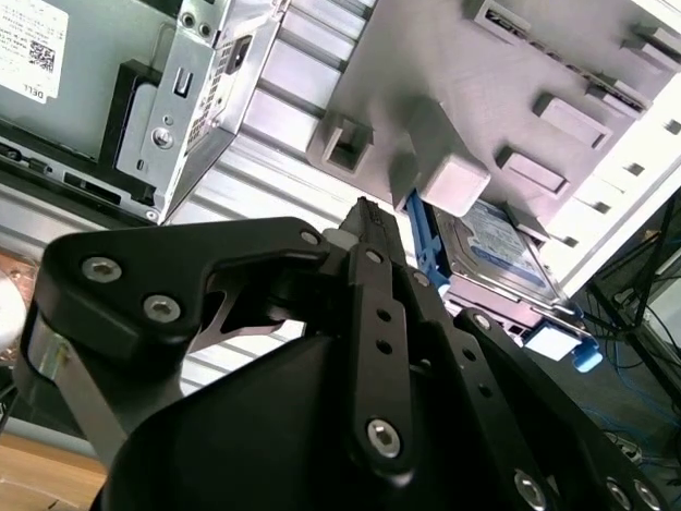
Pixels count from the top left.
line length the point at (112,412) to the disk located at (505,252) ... 265mm
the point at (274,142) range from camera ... 357mm
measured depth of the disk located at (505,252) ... 286mm
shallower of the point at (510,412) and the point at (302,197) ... The point at (510,412)
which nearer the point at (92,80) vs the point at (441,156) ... The point at (92,80)
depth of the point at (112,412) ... 65mm
